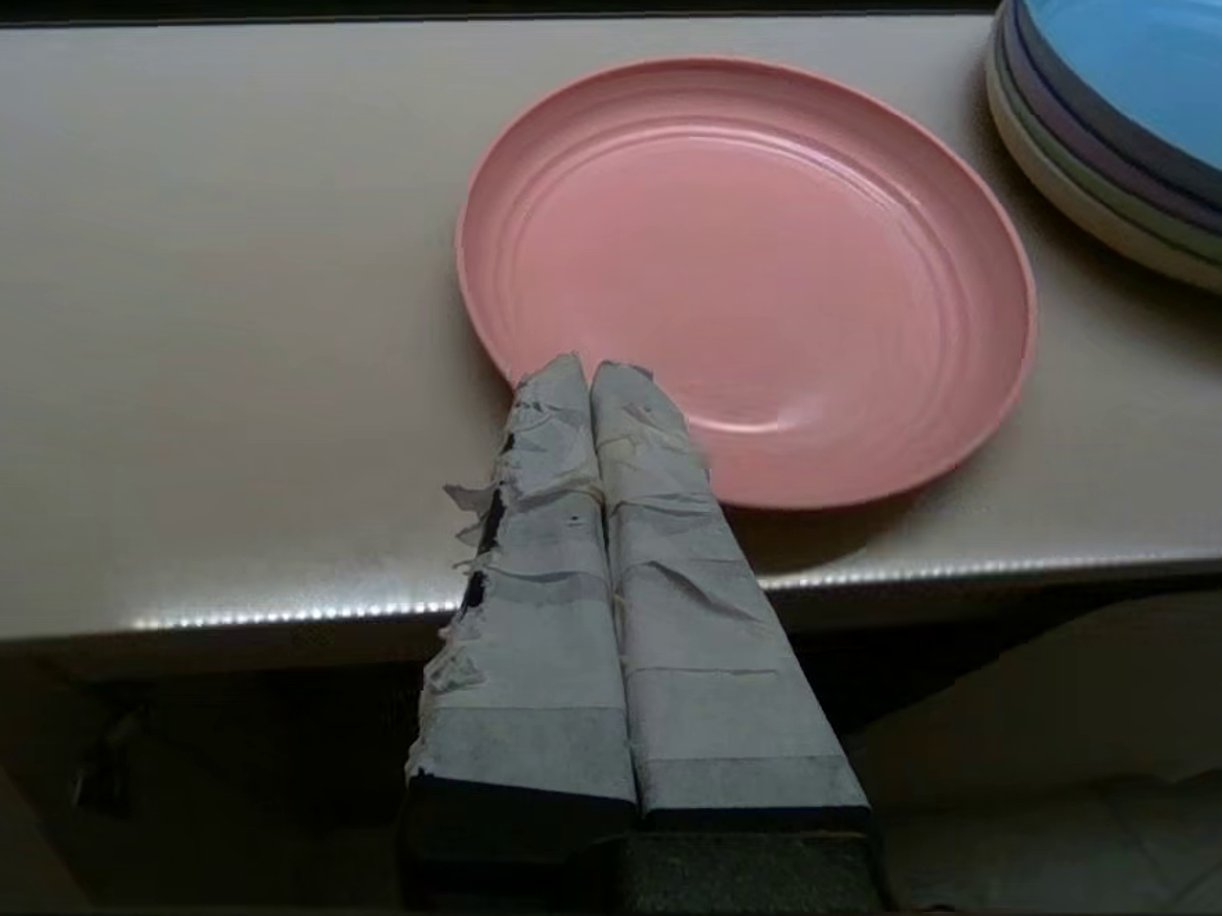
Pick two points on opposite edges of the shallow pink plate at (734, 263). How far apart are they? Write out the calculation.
Physical size ≈ 19.9 cm
Opposite edges: (501, 134), (1005, 415)
Size in pixels = √((1005 - 501)² + (415 - 134)²) = 577 px
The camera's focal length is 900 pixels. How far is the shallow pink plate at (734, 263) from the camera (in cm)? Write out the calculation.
Distance = focal length × physical size / size in pixels = 900 × 19.9 / 577 = 31.0 cm
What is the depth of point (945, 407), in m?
0.304
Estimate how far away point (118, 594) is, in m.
0.270
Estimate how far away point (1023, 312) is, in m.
0.306
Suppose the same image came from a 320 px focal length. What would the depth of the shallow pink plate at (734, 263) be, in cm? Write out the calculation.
Distance = focal length × physical size / size in pixels = 320 × 19.9 / 577 = 11.0 cm
